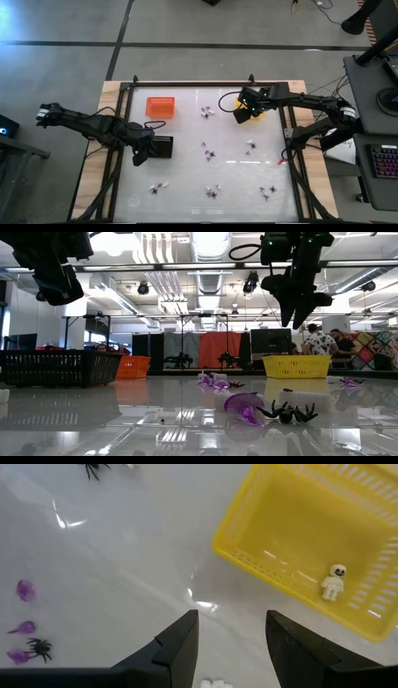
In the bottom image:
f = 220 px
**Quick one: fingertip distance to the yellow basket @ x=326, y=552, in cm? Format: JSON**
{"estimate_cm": 15.4}

